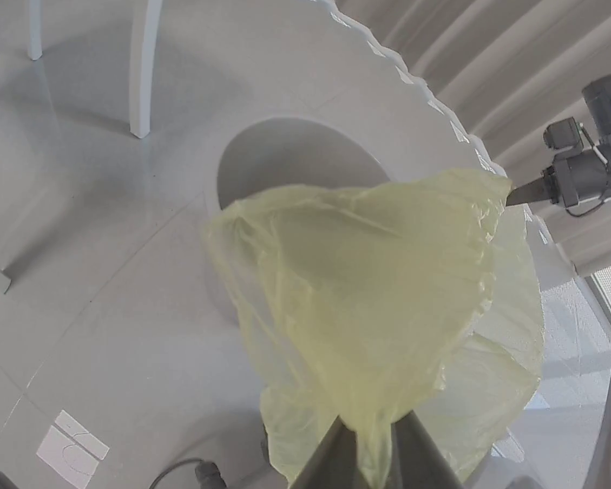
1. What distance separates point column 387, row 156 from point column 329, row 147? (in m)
0.482 m
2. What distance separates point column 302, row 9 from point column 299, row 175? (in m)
1.042 m
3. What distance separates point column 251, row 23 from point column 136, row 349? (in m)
0.944 m
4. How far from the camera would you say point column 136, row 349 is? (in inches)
14.1 in
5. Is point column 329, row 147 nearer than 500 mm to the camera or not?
yep
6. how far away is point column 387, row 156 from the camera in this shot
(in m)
0.777 m
